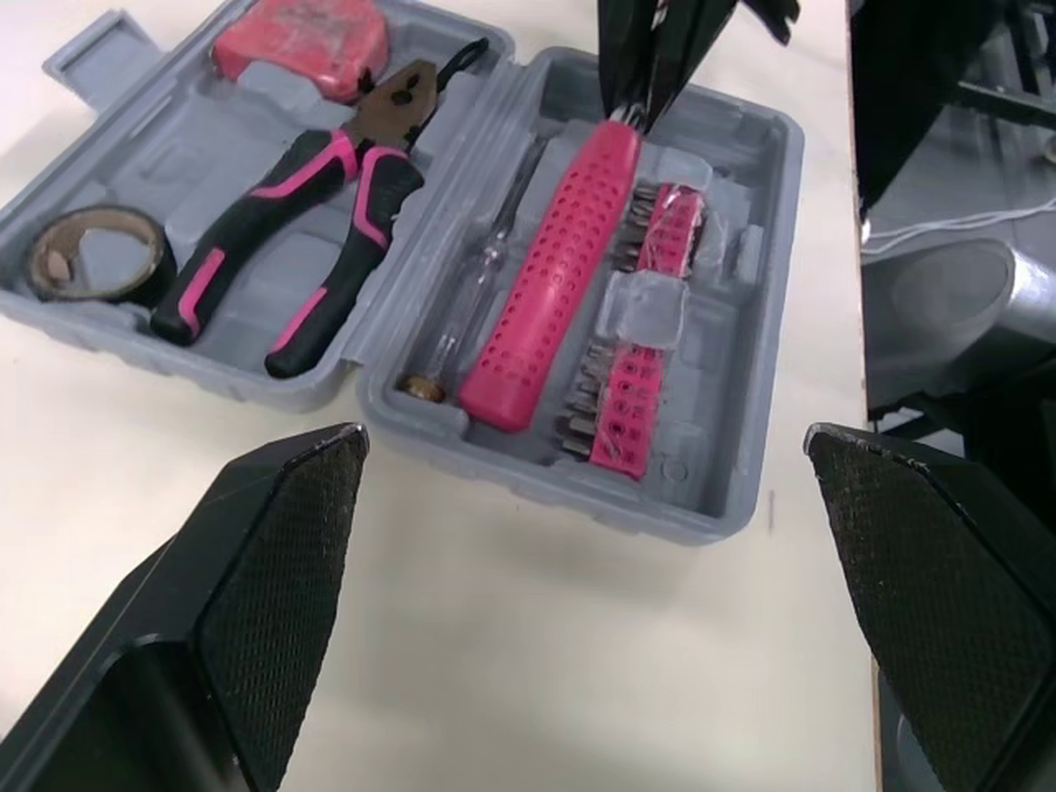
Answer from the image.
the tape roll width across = 0.044 metres
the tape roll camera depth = 0.205 metres
